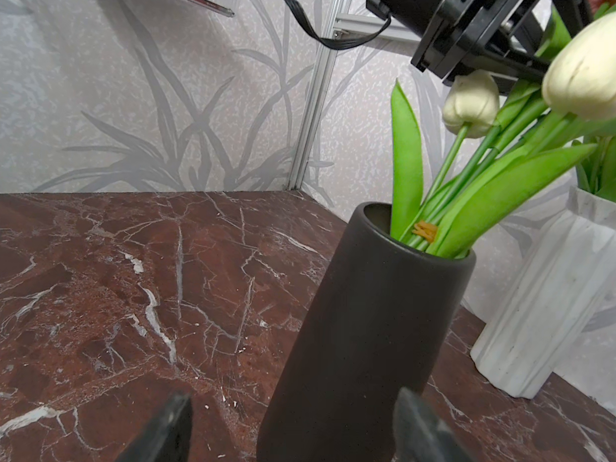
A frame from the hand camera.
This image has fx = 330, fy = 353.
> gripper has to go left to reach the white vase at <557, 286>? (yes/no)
No.
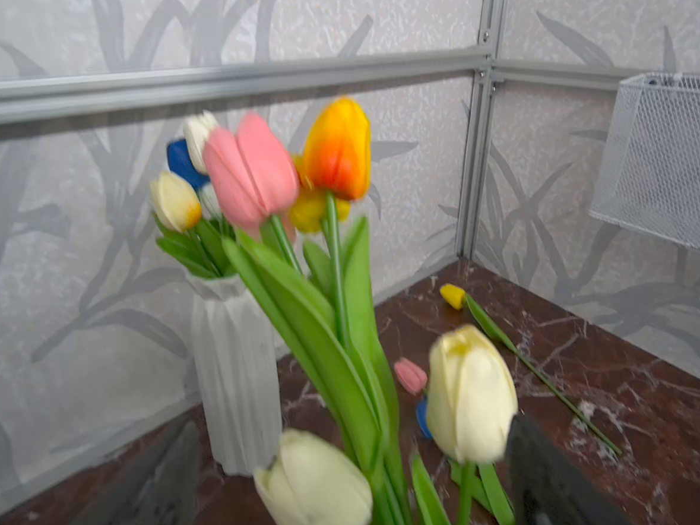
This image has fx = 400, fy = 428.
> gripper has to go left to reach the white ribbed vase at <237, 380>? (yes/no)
Yes.
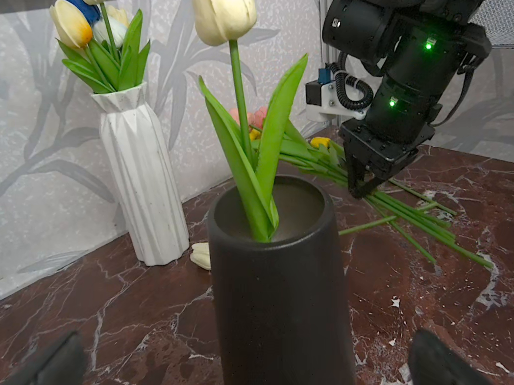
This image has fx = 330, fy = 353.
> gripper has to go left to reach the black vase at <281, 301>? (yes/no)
No.
